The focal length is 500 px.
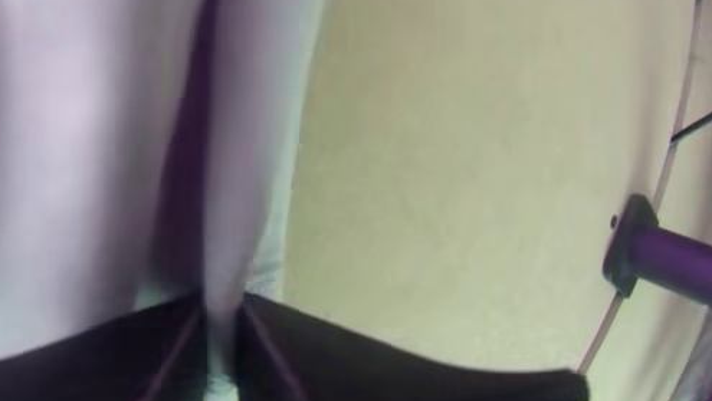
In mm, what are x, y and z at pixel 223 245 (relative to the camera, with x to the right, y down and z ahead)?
(-30, 10, 110)

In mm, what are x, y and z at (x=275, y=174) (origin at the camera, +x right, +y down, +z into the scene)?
(-19, -6, 116)

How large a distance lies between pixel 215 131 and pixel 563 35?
0.445ft

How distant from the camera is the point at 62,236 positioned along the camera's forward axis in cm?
9.0

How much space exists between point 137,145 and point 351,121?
0.177 ft

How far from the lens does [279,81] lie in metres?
0.11

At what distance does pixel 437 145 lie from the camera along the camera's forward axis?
0.470 ft

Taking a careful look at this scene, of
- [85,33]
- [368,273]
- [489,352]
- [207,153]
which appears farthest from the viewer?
[489,352]

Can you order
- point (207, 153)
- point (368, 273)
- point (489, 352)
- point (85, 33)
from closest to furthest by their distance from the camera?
point (85, 33)
point (207, 153)
point (368, 273)
point (489, 352)

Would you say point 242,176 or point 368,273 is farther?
point 368,273

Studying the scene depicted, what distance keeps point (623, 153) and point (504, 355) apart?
10.9 centimetres

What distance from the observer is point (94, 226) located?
0.303 ft

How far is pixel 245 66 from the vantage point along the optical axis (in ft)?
0.34

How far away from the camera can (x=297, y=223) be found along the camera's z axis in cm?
12.3

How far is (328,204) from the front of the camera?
127 mm

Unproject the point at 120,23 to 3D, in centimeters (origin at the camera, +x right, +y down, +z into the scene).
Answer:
(-4.5, -3.6, 8.6)

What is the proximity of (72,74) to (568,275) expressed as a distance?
0.21m

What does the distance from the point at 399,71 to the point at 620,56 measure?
0.13 meters

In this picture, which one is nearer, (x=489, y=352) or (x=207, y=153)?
(x=207, y=153)

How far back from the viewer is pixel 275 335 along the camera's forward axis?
0.08 metres

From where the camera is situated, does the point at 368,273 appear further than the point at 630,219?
No

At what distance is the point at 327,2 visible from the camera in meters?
0.11

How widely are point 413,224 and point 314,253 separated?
0.03 meters
